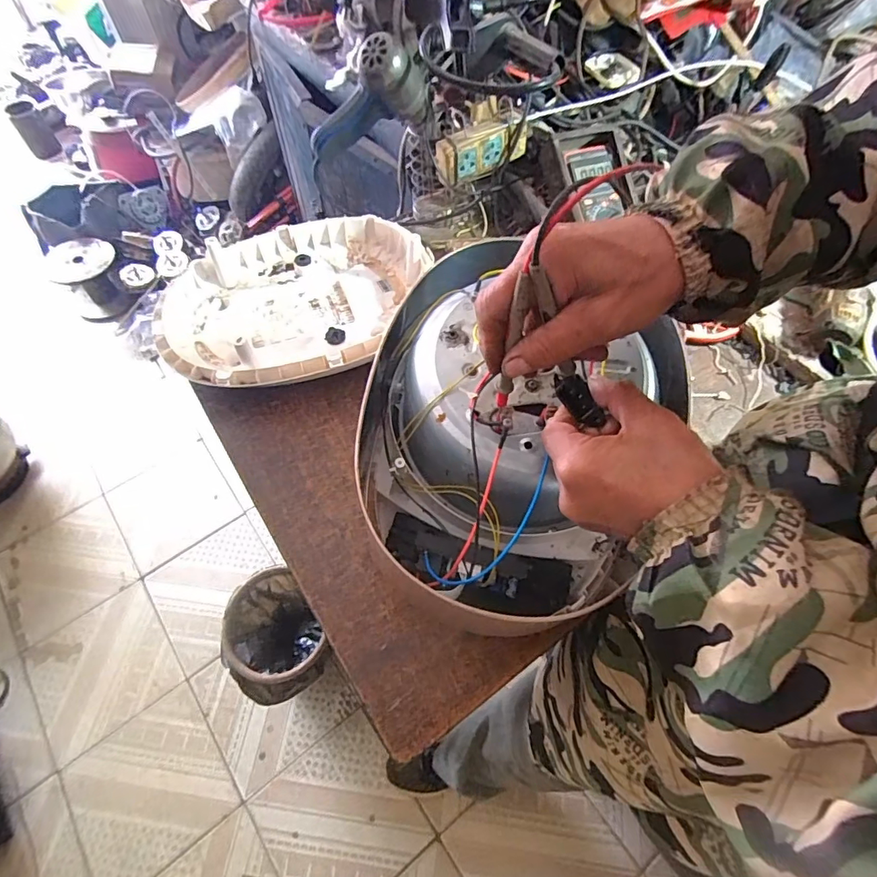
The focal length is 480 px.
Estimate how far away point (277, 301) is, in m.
0.586
